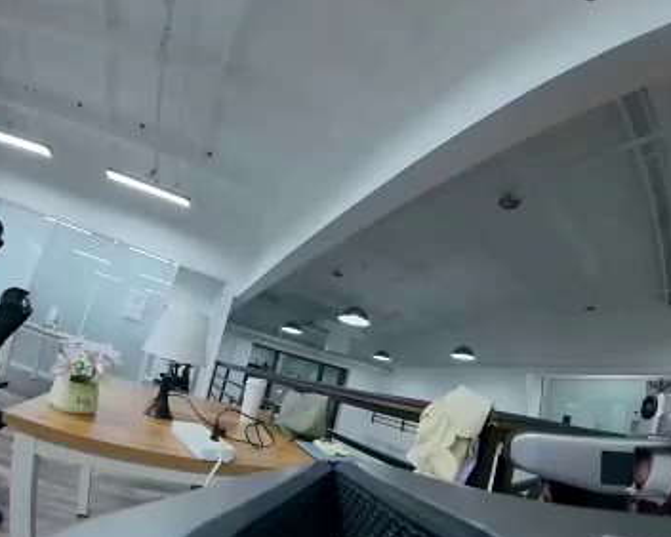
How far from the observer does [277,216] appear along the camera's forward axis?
4.66 m

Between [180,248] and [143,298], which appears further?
[180,248]

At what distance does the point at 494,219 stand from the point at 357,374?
519.1cm

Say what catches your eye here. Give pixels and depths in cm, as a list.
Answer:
- lamp (174,345): 77.9 cm

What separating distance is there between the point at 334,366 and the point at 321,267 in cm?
298.4

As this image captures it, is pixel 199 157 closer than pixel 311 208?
No

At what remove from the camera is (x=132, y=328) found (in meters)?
3.76

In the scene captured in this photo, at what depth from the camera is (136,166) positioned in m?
4.19

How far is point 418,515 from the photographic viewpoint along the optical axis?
0.05 m

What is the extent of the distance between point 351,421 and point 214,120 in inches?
228.38

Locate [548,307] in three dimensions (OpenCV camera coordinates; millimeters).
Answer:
(3303, 497, 3831)

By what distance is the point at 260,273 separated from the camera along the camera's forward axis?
12.503 feet

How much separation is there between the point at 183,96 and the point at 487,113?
11.115 feet

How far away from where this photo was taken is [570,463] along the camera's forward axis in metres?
0.11

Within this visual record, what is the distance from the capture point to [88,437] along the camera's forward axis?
16.10 inches

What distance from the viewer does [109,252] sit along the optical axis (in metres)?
3.88

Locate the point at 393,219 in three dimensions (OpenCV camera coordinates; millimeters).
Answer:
(664, -569, 3299)

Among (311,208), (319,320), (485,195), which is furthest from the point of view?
(319,320)
